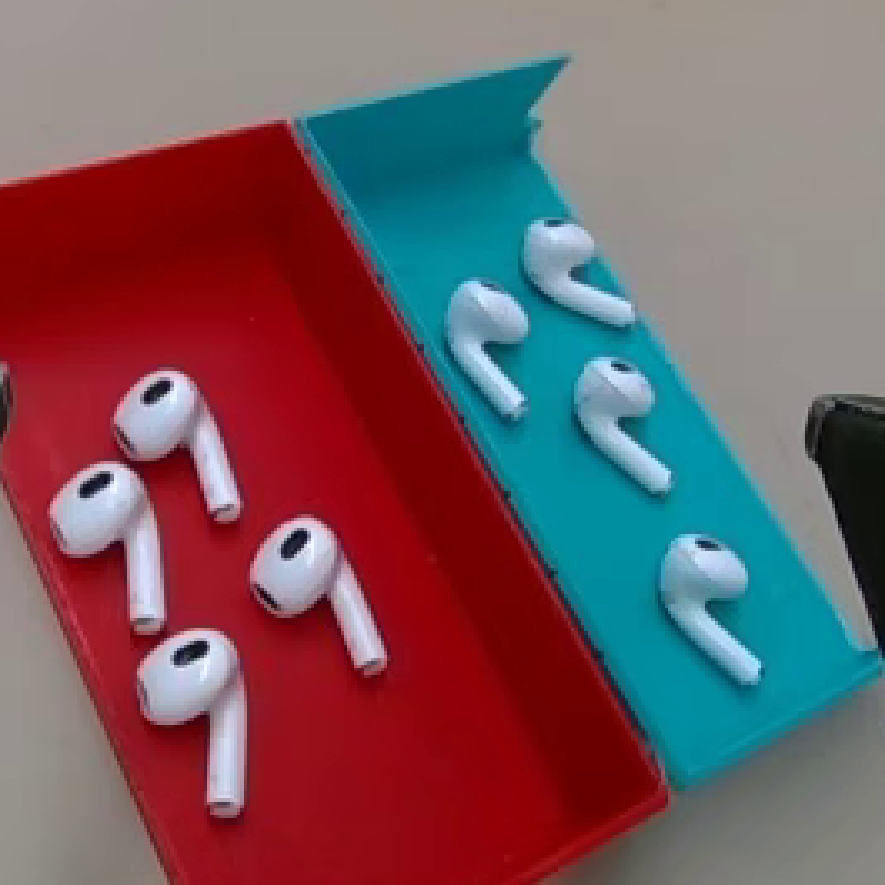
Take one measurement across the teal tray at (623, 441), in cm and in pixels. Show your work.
Real size ≈ 14.5 cm
Endpoints: (427, 91), (786, 729)
Apparent size = √((786 - 427)² + (729 - 91)²) = 732 px
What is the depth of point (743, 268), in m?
0.31
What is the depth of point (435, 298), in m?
0.28
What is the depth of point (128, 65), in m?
0.30
